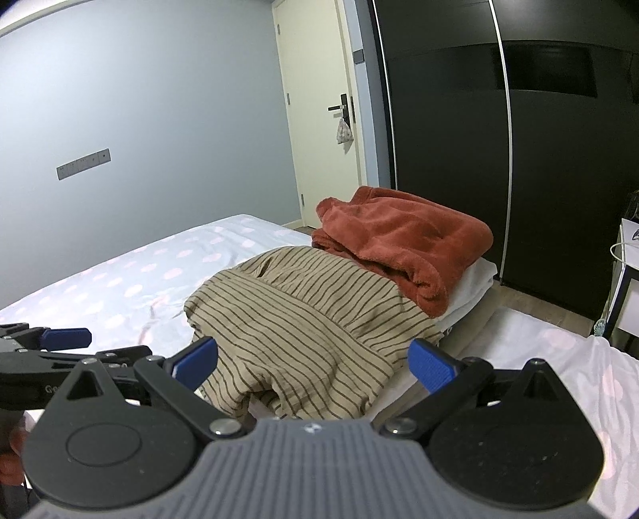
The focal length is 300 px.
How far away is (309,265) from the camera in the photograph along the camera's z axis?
1.401 ft

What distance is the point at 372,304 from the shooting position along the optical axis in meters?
0.34

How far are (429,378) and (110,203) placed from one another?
2.12m

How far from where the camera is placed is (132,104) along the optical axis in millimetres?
1463

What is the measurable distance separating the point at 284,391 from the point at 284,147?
2.23 m

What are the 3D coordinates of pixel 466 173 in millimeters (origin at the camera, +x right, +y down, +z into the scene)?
(676, -444, 1198)

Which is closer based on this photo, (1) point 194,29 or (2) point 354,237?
(2) point 354,237

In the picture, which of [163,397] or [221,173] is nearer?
[163,397]

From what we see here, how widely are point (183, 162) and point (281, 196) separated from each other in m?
0.82

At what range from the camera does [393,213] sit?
0.43m

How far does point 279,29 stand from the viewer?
175.8 centimetres

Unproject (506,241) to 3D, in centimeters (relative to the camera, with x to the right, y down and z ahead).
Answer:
(84.3, -12.7, 115.0)

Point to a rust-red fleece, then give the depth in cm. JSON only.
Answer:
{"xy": [399, 244], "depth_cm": 38.8}

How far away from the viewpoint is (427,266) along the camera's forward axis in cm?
33.5

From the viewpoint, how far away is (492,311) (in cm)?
48.0

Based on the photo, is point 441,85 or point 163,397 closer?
point 163,397

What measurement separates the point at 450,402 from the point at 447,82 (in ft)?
4.75

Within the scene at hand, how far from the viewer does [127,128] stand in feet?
4.93
